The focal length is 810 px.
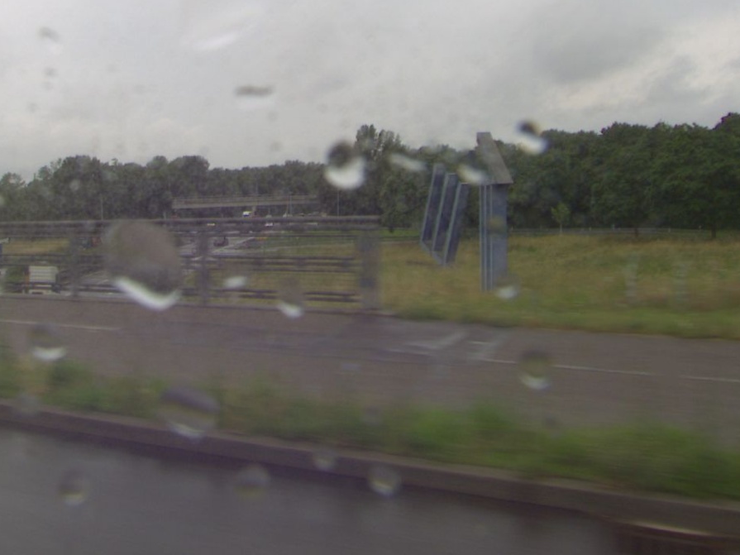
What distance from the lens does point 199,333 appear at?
8.23m

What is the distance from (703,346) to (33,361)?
19.2 ft

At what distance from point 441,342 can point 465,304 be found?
2329 mm

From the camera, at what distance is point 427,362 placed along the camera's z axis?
7199mm

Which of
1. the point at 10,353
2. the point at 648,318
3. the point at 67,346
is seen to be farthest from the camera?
the point at 648,318

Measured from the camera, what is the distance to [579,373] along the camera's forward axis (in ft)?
22.7

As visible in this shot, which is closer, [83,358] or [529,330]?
[83,358]

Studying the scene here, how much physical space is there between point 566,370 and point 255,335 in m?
2.89

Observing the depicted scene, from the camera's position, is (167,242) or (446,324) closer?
(446,324)

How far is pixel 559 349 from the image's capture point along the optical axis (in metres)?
7.78

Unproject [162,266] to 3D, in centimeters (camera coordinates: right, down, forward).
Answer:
(-277, -13, 1054)

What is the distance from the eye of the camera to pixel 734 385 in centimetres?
665

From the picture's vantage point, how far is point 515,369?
6.98m

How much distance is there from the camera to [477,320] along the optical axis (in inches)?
356

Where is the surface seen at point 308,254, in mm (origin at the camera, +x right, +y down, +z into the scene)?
(-754, -264, 9736)

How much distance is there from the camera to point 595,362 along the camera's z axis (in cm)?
734

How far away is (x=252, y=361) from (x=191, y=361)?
0.53 m

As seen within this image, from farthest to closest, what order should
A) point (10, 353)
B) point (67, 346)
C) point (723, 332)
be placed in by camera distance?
point (723, 332), point (67, 346), point (10, 353)

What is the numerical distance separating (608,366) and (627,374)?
1.32ft

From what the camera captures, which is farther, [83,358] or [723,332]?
[723,332]

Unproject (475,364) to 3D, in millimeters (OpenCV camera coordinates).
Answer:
(835, 688, 7173)

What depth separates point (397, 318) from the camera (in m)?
9.13

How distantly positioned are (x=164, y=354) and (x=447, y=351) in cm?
254
